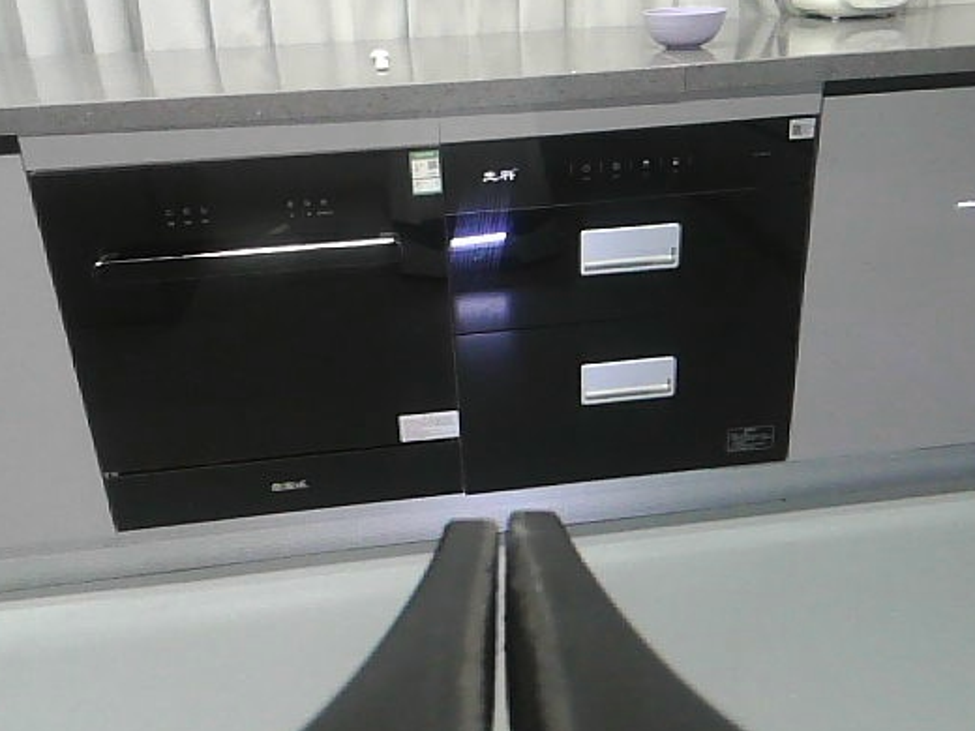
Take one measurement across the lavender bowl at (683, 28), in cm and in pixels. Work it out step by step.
Actual size ≈ 11.2 cm
Opposite edges: (649, 30), (721, 27)
Apparent size = √((721 - 649)² + (30 - 27)²) = 72 px
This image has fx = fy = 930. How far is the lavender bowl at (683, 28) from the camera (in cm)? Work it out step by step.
Distance from the camera = focal length × actual size / apparent size = 930 × 11.2 / 72 = 144.7 cm
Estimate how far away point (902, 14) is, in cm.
182.4
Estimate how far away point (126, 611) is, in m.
1.555
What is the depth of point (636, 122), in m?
1.405
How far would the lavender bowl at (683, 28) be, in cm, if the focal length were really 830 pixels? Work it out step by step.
Distance from the camera = focal length × actual size / apparent size = 830 × 11.2 / 72 = 129.1 cm
